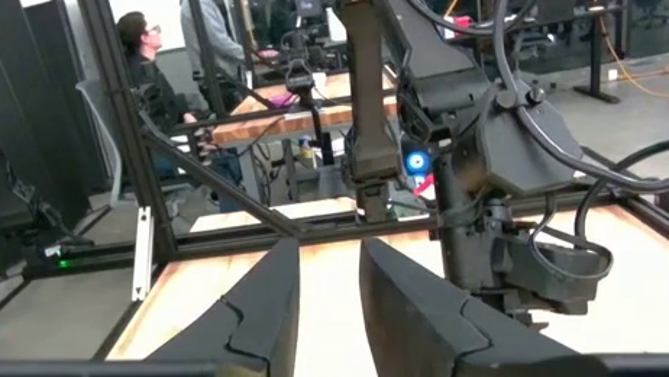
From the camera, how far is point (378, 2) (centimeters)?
46.9 cm.
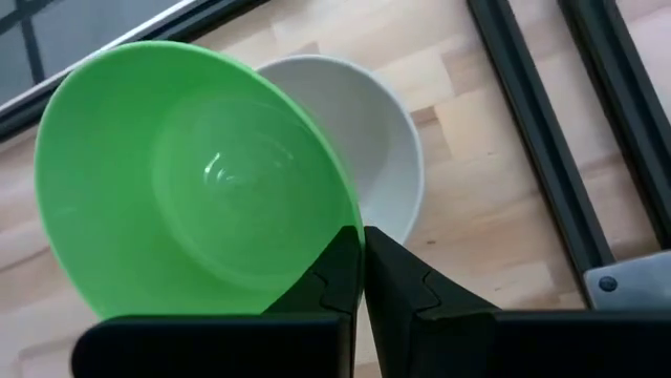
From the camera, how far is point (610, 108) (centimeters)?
23.0 cm.
